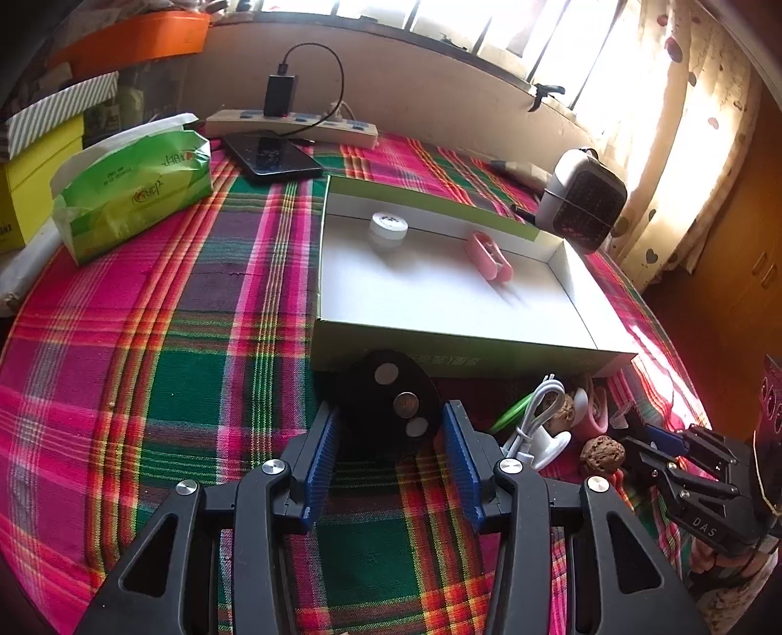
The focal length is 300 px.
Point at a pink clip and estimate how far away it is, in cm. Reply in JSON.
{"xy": [482, 247], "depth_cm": 22.8}
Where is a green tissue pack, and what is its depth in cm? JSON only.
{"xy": [177, 173], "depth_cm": 15.8}
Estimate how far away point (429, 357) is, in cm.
14.0
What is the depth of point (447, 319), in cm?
18.7
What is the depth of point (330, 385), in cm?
13.7
